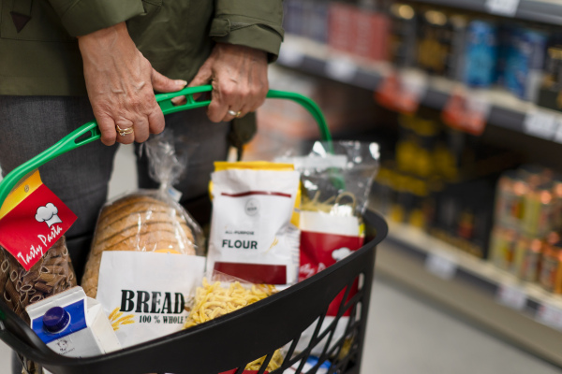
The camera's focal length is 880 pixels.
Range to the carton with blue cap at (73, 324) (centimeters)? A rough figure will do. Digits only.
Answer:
91
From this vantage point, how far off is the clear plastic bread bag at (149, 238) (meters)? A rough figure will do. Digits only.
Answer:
1.08
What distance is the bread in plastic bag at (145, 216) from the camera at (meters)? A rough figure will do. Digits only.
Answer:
1.10
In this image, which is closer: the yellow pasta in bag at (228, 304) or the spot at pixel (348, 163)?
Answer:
yellow pasta in bag at (228, 304)
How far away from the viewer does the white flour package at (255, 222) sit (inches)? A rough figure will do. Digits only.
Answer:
43
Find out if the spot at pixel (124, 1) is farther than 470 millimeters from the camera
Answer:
yes
